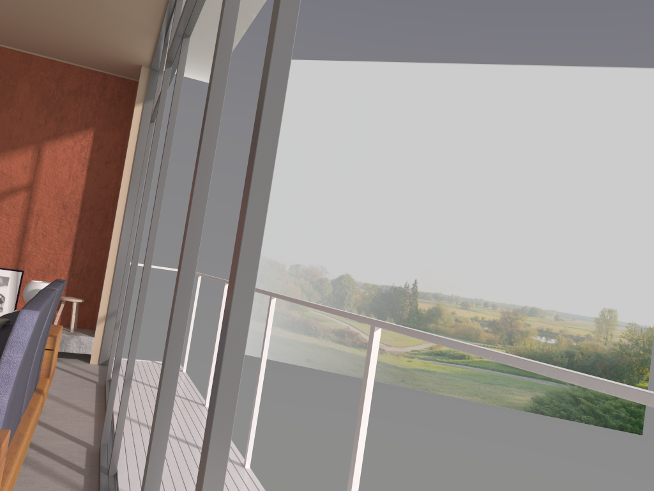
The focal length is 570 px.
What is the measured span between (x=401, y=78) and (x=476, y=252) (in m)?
7.62

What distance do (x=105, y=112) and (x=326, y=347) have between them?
681 inches

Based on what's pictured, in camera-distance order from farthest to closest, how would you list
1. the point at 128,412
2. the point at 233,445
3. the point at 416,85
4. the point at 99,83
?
the point at 416,85 > the point at 99,83 > the point at 128,412 > the point at 233,445

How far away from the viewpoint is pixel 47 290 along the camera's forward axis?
8.72 ft

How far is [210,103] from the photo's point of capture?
1.36m

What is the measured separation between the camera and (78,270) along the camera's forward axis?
6.29 metres

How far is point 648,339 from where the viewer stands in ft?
63.1

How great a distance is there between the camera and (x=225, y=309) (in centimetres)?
99

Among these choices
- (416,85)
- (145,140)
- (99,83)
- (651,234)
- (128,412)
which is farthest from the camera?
(416,85)

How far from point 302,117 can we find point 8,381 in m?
22.7

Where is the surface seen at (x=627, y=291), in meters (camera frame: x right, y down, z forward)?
(10.39, 1.58, 19.58)

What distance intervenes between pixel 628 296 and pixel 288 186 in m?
13.4

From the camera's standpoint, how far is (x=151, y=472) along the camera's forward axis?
1.31m

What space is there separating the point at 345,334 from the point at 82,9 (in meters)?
18.7

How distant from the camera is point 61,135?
6.23 metres

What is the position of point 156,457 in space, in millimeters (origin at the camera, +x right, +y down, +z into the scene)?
(-395, 491, 1314)

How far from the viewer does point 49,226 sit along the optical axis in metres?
6.19

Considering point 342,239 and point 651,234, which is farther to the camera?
point 342,239

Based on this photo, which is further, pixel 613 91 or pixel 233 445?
pixel 613 91

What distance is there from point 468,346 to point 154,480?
852mm

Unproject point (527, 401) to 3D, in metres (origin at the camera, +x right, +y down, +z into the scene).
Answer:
(7.13, 5.54, 20.17)

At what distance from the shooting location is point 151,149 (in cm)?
343

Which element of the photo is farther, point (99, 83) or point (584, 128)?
point (584, 128)
